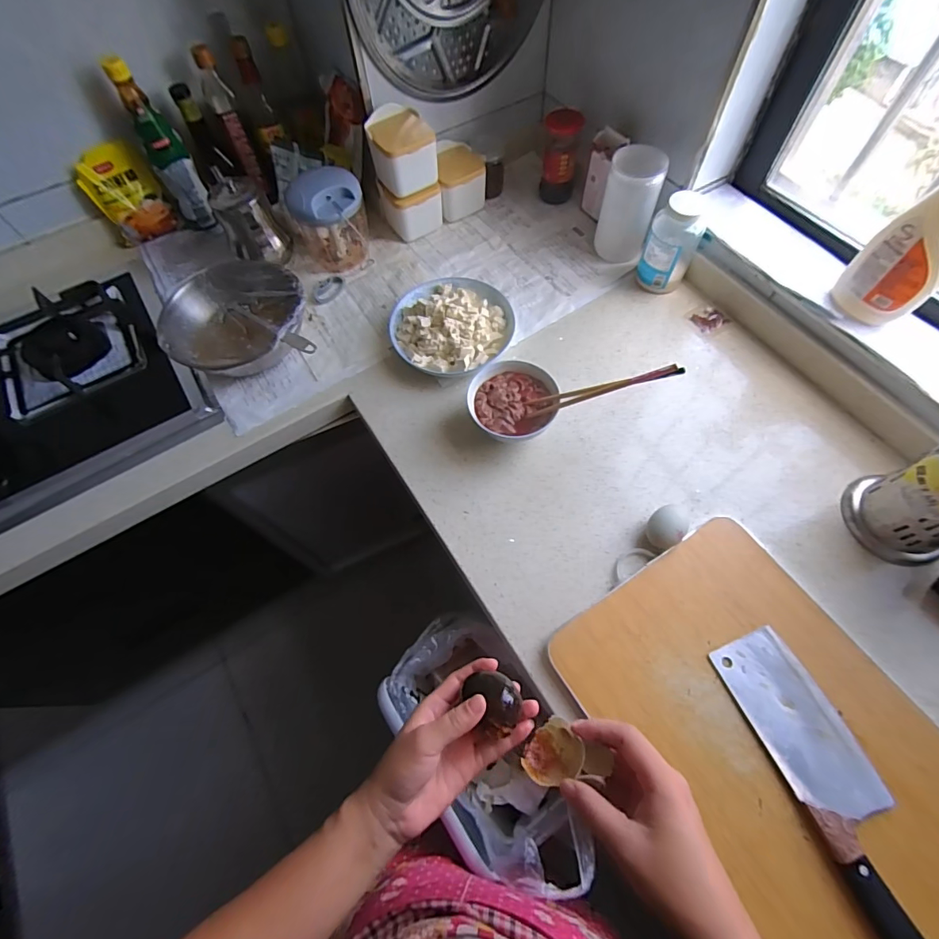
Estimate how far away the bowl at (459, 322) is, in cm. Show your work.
Opposite edges: (388, 328), (515, 328)
Actual size ~ 20.2 cm
Size in the image = 515 - 388 = 127 px
Focal length ~ 460 px
Depth = focal length * actual size / size in the image = 460 * 20.2 / 127 = 73.2 cm
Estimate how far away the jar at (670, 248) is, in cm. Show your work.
Opposite edges: (693, 191), (649, 292)
Actual size ~ 17.7 cm
Size in the image = sqrt((693 - 649)**2 + (292 - 191)**2) = 110 px
Depth = focal length * actual size / size in the image = 460 * 17.7 / 110 = 74.0 cm
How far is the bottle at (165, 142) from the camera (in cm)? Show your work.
Opposite edges: (117, 56), (204, 229)
Actual size ~ 34.2 cm
Size in the image = sqrt((204 - 117)**2 + (229 - 56)**2) = 194 px
Depth = focal length * actual size / size in the image = 460 * 34.2 / 194 = 81.1 cm
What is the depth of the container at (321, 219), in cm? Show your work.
Opposite edges: (327, 165), (327, 272)
Actual size ~ 18.3 cm
Size in the image = 272 - 165 = 107 px
Depth = focal length * actual size / size in the image = 460 * 18.3 / 107 = 78.7 cm
